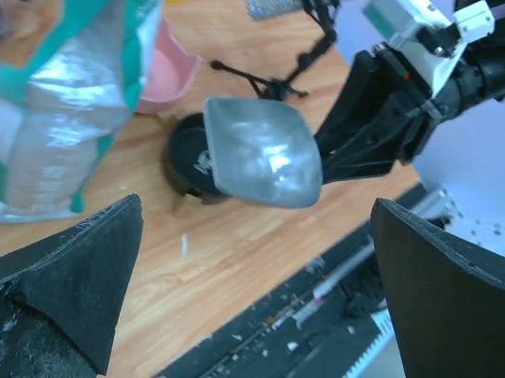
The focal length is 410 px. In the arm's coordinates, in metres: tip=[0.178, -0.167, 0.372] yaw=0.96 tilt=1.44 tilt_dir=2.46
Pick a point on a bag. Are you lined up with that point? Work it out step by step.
Bag: pixel (47, 4)
Where the gripper would land if lowered straight down: (87, 325)
Offset right in the picture ≈ -0.098 m
Offset up in the picture ≈ 0.131 m
Picture right, in the arm's axes = (cos(yaw), sin(yaw)) = (cos(0.96), sin(0.96)) = (0.574, 0.819)
Picture up, in the arm's axes = (-sin(yaw), cos(yaw)) = (-0.819, 0.574)
Move = offset right × picture right + offset up × picture up = -0.098 × (0.574, 0.819) + 0.131 × (-0.819, 0.574) = (-0.164, -0.005) m
New position = tip + move = (0.178, -0.167) + (-0.164, -0.005) = (0.014, -0.172) m
Length of the move = √((-0.164)² + (-0.005)²) = 0.164 m
Lined up (within 0.02 m)? 0.164 ≥ 0.02, so no
